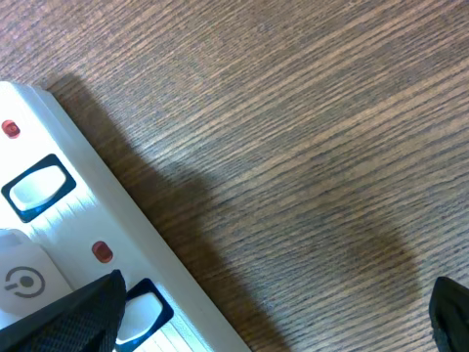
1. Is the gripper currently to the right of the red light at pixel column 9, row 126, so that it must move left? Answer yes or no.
Yes
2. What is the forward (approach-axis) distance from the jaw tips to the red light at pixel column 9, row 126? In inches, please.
1.2 inches
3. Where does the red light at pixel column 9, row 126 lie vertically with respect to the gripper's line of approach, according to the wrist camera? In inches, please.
1.7 inches up
